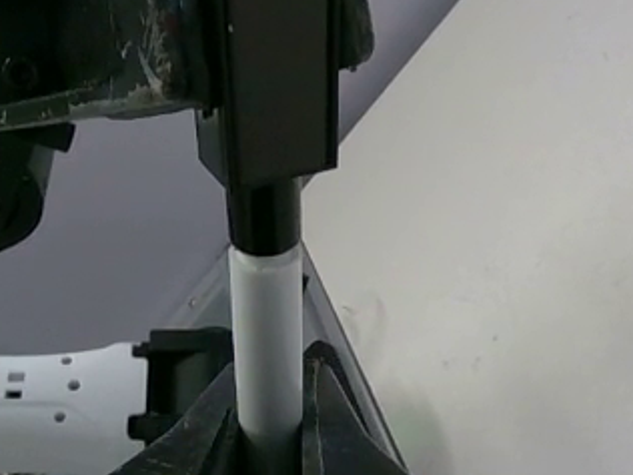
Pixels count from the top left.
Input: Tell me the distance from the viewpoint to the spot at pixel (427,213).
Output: Roughly 54.7 cm
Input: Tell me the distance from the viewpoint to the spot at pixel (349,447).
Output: Roughly 9.8 cm
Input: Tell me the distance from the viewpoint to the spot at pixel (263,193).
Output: Roughly 8.8 cm
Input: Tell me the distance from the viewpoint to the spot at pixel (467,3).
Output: Roughly 61.9 cm
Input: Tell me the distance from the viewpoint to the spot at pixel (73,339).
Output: Roughly 74.7 cm
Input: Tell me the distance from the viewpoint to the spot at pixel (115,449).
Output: Roughly 38.8 cm
